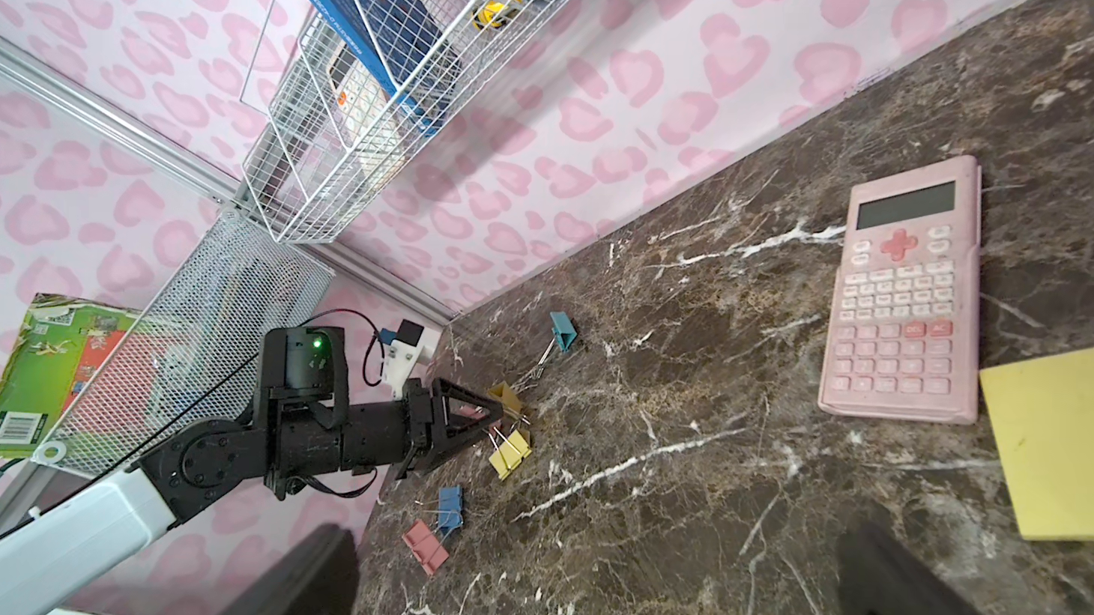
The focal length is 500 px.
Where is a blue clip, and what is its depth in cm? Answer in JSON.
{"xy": [566, 334], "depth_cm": 60.0}
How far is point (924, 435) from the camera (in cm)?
27.7
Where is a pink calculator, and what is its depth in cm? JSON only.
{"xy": [901, 359], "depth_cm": 29.0}
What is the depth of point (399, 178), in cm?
74.0
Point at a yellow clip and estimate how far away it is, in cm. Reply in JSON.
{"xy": [511, 453], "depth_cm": 55.5}
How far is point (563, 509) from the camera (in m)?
0.47
